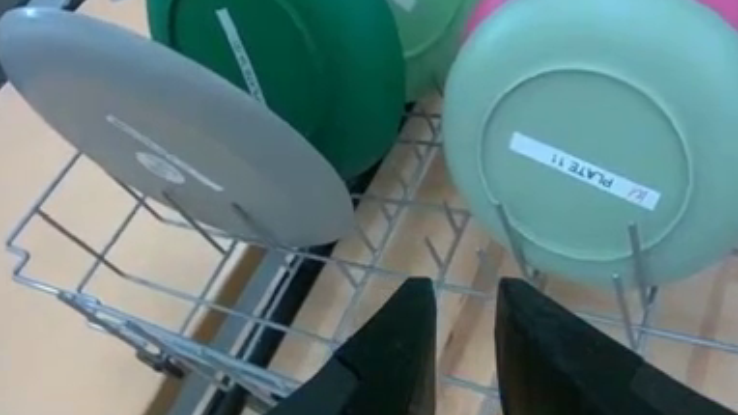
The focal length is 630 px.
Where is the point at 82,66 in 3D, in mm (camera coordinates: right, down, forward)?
(-149, -73, 326)

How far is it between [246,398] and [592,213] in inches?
12.46

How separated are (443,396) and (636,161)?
226mm

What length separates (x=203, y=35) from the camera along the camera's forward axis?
455 mm

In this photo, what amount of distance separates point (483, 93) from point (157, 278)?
43.0cm

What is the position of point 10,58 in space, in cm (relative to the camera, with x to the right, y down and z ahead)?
(-19.9, -8.3, 34.9)

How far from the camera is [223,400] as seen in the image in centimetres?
51.2

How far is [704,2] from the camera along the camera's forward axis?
291 mm

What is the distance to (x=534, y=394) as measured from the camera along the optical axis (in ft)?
0.271

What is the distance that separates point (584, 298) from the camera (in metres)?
0.451

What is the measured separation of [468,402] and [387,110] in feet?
0.715

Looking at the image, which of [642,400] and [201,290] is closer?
[642,400]

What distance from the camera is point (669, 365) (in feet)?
1.326

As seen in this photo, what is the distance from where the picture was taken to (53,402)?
603mm

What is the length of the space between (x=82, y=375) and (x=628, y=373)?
63.4cm

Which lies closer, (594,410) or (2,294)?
(594,410)

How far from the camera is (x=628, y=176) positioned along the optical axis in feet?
1.068

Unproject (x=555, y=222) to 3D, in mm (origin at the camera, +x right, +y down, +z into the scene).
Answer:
(109, 9, 364)

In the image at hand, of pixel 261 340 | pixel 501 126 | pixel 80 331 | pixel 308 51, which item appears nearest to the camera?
pixel 501 126

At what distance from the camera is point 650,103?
29.9 cm

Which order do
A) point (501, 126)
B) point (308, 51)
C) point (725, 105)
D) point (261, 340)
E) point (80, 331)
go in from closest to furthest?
point (725, 105), point (501, 126), point (308, 51), point (261, 340), point (80, 331)

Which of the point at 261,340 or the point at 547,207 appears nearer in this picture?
the point at 547,207

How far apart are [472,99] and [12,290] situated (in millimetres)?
619
